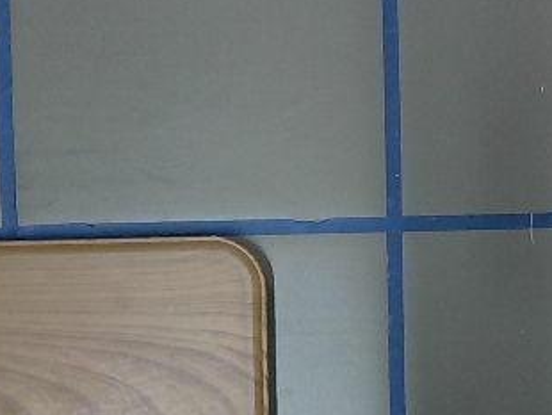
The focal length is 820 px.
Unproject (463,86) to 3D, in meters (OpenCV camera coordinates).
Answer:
(0.120, -0.078, 0.519)

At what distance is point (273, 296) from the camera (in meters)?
0.531

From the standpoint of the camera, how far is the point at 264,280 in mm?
529

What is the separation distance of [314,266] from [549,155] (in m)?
0.167

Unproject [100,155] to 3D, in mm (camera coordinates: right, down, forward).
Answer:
(-110, -32, 545)

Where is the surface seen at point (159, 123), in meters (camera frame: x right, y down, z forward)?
(-0.073, -0.053, 0.541)

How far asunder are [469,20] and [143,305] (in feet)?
0.906

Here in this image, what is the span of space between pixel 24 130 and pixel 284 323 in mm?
205

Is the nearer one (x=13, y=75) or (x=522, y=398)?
(x=522, y=398)

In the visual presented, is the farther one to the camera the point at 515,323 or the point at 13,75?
the point at 13,75

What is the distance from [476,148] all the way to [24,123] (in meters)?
0.288

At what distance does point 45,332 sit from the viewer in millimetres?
545

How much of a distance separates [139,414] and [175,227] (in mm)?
122

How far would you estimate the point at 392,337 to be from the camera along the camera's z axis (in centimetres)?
52.2

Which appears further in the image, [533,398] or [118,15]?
[118,15]

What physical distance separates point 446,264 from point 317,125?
0.121 m

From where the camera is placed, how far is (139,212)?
541 millimetres

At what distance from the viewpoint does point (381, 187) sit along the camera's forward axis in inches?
20.64

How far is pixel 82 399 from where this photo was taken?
54.1 cm

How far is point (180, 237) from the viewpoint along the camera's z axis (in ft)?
1.764

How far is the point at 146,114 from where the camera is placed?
54.2cm
